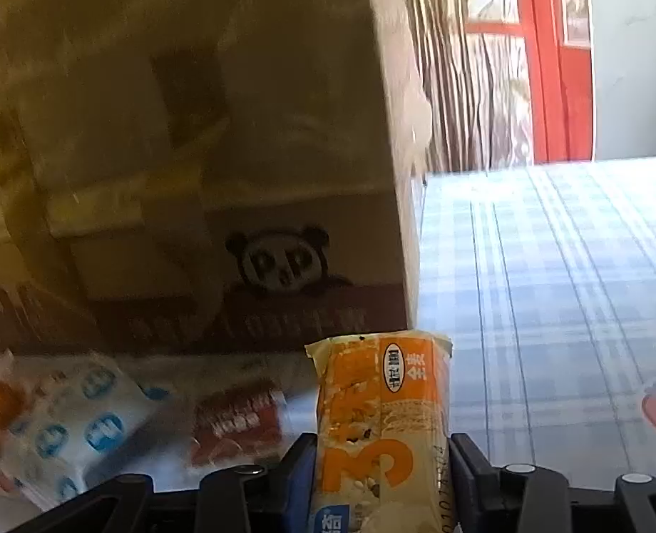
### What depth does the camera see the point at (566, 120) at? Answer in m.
0.620m

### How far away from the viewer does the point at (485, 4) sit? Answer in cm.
55.0cm

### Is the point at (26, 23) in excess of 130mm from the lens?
Yes

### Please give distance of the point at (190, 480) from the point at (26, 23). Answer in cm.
20.3cm

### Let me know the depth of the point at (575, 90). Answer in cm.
60.5cm

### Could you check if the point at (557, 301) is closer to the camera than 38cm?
Yes

